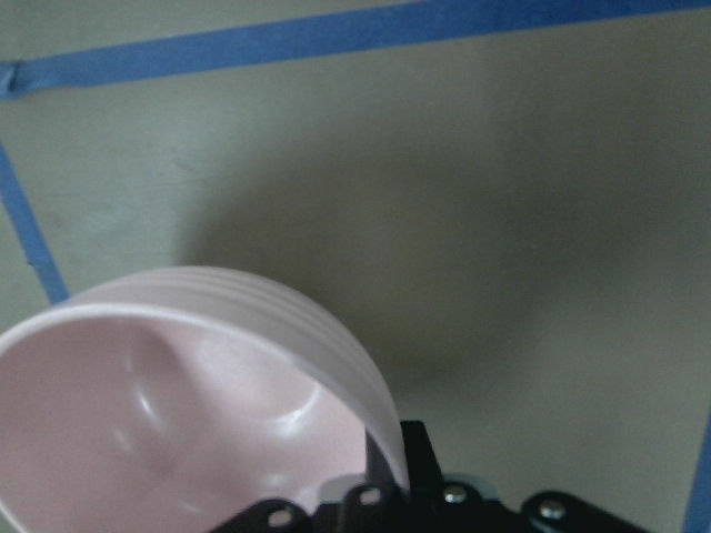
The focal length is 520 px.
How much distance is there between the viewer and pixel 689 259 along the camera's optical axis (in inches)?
5.92

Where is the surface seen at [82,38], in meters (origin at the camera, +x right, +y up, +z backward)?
(-0.079, 0.067, -0.148)

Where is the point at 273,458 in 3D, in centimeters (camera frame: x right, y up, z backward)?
(-3.0, -6.8, -18.5)

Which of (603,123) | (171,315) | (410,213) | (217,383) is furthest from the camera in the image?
(217,383)

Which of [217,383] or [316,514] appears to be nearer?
[316,514]

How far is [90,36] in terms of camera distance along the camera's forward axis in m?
0.148

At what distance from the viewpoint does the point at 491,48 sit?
0.133m

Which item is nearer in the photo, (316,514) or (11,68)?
(316,514)

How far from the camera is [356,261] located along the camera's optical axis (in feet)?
0.551

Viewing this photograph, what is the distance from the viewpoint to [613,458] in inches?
7.49

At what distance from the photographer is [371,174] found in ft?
0.504

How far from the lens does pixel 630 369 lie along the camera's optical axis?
17.1cm

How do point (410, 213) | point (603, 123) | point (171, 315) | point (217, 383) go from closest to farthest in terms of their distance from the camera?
point (171, 315) < point (603, 123) < point (410, 213) < point (217, 383)

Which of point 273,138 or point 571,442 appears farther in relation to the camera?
point 571,442

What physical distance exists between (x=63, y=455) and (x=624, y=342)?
17.9 cm

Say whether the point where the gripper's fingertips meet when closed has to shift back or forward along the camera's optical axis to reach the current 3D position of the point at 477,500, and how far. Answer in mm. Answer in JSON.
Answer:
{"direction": "back", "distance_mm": 49}

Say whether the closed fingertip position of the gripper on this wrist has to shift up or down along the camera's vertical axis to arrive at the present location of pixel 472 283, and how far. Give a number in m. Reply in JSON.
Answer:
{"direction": "up", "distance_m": 0.053}

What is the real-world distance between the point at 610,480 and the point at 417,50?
17.1cm

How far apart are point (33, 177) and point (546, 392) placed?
19.1 cm

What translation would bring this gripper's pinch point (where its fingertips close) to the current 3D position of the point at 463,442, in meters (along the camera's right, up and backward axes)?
(0.029, -0.009, -0.038)

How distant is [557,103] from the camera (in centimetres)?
13.6

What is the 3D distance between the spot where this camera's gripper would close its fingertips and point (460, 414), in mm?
41

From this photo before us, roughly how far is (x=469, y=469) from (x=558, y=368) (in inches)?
2.34

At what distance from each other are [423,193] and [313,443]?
3.74 inches

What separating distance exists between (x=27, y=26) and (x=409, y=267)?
134 millimetres

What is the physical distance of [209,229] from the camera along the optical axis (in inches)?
6.76

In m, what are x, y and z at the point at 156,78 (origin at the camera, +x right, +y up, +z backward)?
(-0.059, 0.056, -0.150)
